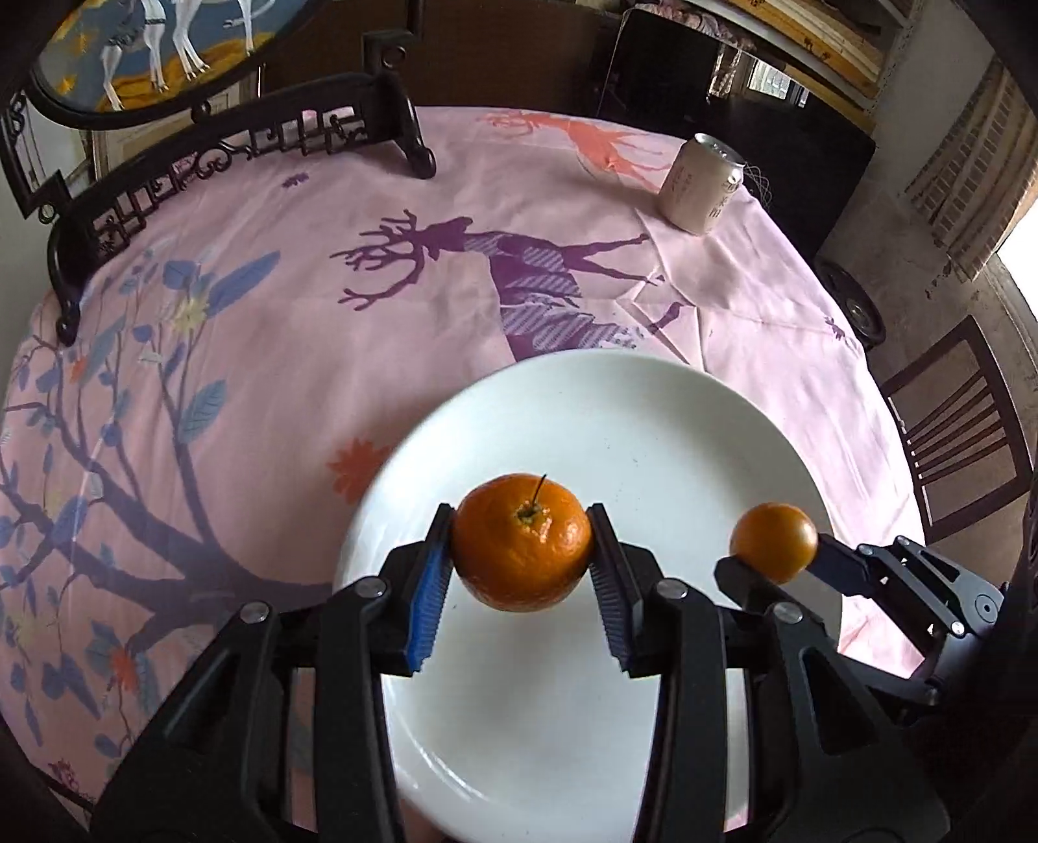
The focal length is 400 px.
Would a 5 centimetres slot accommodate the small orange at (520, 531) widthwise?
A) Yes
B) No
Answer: A
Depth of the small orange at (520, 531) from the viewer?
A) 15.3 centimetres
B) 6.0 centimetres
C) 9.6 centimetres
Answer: C
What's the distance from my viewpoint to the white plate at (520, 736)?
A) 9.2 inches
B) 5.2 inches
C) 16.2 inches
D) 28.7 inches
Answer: B
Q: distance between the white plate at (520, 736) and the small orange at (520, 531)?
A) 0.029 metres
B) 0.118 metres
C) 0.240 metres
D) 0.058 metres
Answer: B
